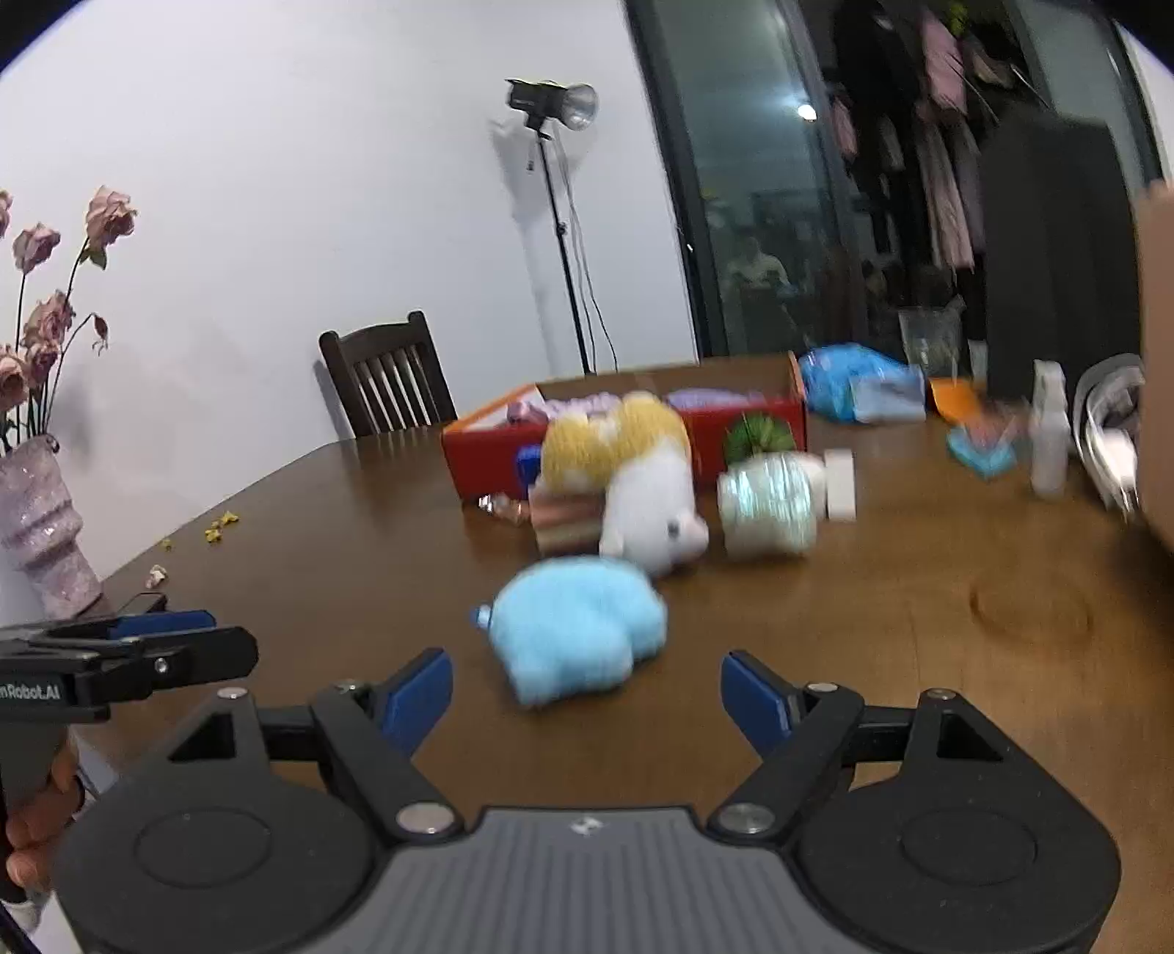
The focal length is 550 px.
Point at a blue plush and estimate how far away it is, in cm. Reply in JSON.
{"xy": [577, 624], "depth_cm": 24.1}
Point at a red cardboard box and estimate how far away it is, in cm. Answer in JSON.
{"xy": [715, 435], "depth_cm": 41.2}
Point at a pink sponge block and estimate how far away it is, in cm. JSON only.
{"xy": [561, 516], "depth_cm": 36.7}
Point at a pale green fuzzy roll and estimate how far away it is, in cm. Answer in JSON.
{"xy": [767, 503], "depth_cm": 30.7}
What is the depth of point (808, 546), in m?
0.31
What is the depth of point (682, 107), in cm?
159.8
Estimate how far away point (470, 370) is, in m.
1.62
